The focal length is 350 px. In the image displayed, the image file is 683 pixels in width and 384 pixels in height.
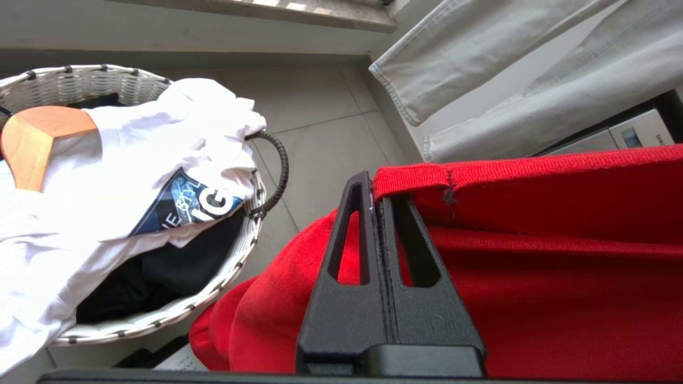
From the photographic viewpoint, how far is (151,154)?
46.8cm

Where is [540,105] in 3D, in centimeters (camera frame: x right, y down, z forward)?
(37.2, -17.2, 64.9)

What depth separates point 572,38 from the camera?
66.8cm

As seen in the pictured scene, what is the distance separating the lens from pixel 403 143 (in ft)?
5.178

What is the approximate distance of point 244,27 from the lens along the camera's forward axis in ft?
2.984

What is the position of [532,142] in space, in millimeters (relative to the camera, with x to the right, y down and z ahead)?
(378, -108, 686)

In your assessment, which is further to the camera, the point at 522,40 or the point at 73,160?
the point at 522,40

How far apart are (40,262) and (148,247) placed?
10.7 cm

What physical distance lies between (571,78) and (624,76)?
0.093m

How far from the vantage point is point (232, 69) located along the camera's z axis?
3.528 feet

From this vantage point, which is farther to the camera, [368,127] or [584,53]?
[368,127]

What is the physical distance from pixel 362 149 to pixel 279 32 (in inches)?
21.37

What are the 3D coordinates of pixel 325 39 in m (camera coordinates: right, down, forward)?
(-0.059, -0.537, 1.184)

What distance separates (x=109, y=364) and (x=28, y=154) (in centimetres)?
41.1

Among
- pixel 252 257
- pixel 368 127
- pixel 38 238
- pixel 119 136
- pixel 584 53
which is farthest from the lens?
pixel 368 127

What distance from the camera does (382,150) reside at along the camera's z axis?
1488 mm

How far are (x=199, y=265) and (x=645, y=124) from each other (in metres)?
1.343

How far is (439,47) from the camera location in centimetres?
76.5

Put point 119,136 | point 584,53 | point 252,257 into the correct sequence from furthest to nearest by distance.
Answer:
point 252,257 > point 584,53 > point 119,136

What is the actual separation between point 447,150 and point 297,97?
65.6 cm

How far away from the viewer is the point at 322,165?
3.943 ft

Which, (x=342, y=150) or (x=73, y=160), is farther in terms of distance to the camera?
(x=342, y=150)

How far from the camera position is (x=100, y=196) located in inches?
16.44
